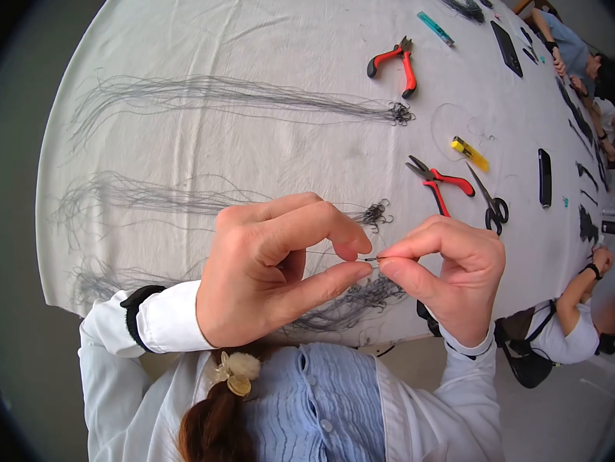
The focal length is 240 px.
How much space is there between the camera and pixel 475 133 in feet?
0.936

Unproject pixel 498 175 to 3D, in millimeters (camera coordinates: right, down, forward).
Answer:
(326, -97, 300)

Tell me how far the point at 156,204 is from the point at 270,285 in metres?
0.198

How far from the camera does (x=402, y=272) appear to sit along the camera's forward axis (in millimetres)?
129

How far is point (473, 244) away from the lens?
0.113 m

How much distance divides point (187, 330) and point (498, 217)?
44.0 centimetres

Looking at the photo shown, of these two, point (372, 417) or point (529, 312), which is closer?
point (372, 417)

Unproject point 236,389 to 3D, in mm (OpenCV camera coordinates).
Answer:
(-57, 121, 146)

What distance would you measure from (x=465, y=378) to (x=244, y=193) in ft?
1.181

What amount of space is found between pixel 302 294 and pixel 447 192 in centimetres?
26.9

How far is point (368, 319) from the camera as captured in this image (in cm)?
28.4

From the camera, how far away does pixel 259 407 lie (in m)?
0.148

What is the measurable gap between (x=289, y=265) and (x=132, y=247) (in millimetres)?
215

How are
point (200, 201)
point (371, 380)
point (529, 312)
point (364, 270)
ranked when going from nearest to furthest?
point (364, 270), point (371, 380), point (200, 201), point (529, 312)

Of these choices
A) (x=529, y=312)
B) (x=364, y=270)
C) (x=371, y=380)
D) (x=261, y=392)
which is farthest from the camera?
(x=529, y=312)

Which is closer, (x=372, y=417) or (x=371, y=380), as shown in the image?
(x=372, y=417)

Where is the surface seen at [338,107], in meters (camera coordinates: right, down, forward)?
(0.035, -0.145, 0.250)

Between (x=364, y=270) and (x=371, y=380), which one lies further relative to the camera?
(x=371, y=380)

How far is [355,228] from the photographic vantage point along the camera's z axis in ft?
0.390

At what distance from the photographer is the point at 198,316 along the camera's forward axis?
126mm

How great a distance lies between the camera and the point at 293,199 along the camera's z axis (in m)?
0.127

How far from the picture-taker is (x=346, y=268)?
12.8cm

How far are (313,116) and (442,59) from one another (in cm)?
26.2
